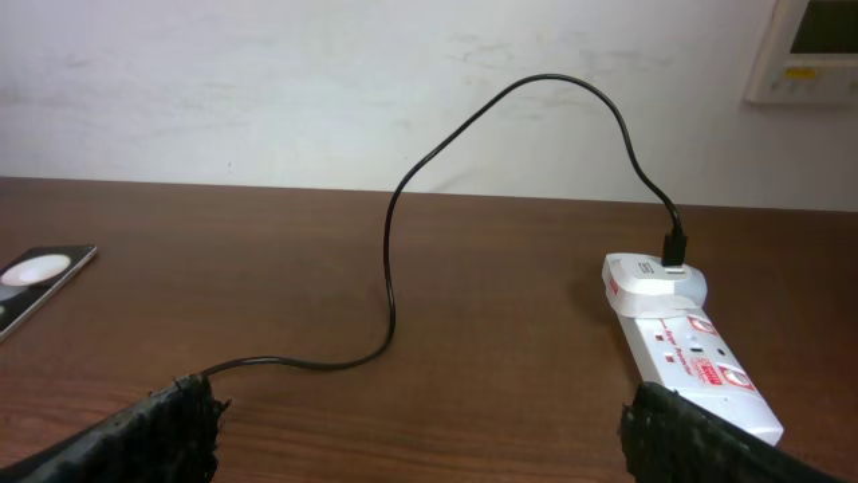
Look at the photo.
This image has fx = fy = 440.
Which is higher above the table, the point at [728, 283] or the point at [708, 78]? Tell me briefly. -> Of the point at [728, 283] and the point at [708, 78], the point at [708, 78] is higher.
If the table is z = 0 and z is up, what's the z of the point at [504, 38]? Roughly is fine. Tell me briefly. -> Measured up from the table, the point at [504, 38] is at 0.20 m.
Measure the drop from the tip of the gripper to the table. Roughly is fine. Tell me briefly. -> The tool tip's height over the table is 0.17 m.
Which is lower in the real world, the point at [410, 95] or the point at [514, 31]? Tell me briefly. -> The one that's lower is the point at [410, 95].
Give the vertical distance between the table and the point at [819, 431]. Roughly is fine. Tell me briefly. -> The point at [819, 431] is 0.00 m above the table.
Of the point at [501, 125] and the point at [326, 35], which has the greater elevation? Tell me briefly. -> The one that's higher is the point at [326, 35].
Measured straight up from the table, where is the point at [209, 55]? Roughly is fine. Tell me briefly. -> Measured up from the table, the point at [209, 55] is at 0.18 m.
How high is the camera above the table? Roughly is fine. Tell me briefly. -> The lens's height over the table is 0.25 m.
